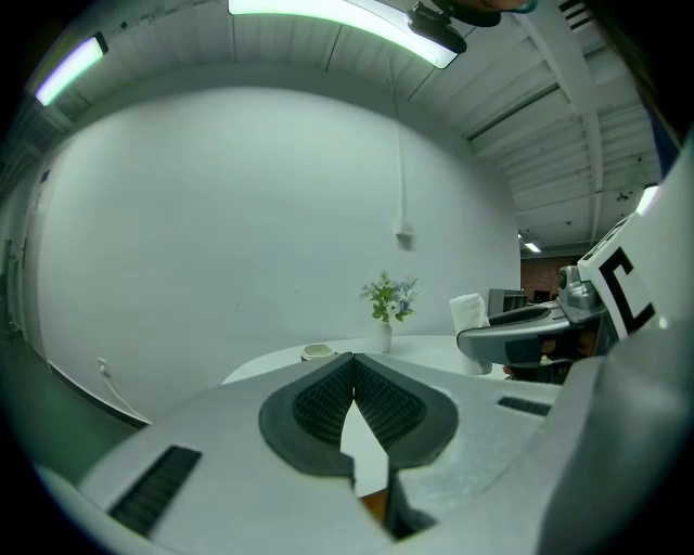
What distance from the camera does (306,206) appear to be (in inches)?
27.59

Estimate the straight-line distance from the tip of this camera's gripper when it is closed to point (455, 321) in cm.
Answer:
10.6

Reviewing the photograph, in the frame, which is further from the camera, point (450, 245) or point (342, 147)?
point (450, 245)

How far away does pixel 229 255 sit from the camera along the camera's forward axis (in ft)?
1.925

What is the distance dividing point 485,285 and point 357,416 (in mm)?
1475

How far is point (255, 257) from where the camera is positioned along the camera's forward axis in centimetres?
62.5

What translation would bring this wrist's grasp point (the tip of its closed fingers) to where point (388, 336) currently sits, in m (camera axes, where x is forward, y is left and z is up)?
(0.513, -0.147, -0.193)

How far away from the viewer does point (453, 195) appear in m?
1.062

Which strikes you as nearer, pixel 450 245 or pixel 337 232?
pixel 337 232

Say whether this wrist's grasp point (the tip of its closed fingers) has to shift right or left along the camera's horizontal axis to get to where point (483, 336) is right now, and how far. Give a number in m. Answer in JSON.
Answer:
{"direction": "right", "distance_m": 0.106}

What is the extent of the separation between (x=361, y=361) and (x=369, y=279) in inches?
27.89

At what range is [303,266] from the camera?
0.693 meters

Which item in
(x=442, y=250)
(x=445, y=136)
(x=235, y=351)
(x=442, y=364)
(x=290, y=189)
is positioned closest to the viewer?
(x=442, y=364)

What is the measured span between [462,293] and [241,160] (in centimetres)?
155.8

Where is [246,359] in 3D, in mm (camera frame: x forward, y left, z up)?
(595, 448, -366)

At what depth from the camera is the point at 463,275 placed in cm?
106.1

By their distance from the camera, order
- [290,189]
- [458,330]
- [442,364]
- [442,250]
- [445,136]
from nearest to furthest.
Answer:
[458,330]
[442,364]
[290,189]
[442,250]
[445,136]

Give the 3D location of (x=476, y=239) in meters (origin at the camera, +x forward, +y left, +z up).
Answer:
(1.145, -1.049, 0.301)

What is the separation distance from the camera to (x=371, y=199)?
81.4 centimetres

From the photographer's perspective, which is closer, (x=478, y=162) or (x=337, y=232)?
(x=337, y=232)

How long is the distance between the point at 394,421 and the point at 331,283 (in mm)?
677

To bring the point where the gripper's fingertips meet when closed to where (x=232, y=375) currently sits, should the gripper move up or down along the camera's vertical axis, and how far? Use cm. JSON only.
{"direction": "down", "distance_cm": 22.0}

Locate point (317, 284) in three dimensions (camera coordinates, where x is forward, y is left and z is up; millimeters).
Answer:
(712, 145, -41)

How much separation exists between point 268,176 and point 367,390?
2.810ft

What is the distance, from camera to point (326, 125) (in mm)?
736

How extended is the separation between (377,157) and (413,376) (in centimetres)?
107.9

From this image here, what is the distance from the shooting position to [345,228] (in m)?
0.762
